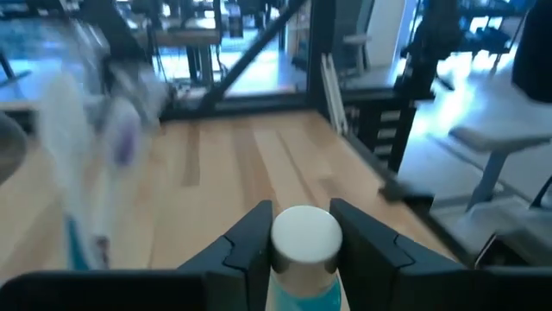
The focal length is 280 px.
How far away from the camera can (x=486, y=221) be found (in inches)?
23.57

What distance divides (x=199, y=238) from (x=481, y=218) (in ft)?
2.033

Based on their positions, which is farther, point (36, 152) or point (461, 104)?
point (461, 104)

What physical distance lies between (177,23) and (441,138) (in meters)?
2.142

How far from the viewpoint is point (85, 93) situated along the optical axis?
112 mm

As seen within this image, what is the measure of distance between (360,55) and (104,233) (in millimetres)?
2381

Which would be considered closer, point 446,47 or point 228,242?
point 228,242

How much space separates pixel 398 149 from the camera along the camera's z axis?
2.164ft

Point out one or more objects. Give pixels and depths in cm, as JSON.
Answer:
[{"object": "white cap", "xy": [304, 235], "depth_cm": 8.9}]

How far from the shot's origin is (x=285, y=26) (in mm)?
490

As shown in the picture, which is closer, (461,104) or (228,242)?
(228,242)

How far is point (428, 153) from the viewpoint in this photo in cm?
205.6

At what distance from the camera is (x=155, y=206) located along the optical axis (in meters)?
0.321

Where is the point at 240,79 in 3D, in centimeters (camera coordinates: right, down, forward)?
(-7.0, -14.6, 51.7)

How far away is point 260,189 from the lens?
1.144 feet

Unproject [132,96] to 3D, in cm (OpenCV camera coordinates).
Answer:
(-6.9, -2.9, 13.3)

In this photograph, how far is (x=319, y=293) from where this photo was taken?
9.0cm

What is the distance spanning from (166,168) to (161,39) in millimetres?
1420
